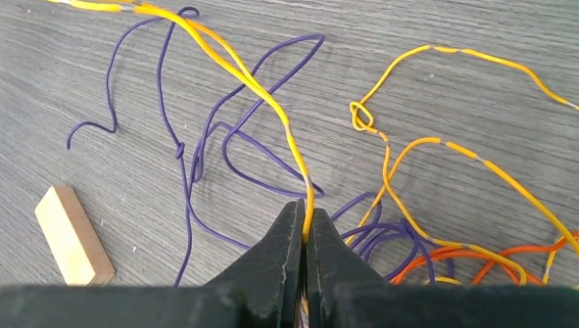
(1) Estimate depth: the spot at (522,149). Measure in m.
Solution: 0.163 metres.
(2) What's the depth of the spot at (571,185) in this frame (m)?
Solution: 0.153 metres.
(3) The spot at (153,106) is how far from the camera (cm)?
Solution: 27.5 centimetres.
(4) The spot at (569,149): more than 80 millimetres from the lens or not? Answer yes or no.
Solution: Yes.
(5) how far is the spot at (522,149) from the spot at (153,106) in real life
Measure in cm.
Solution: 20.7 centimetres.
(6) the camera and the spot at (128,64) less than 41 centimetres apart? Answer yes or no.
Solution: Yes.
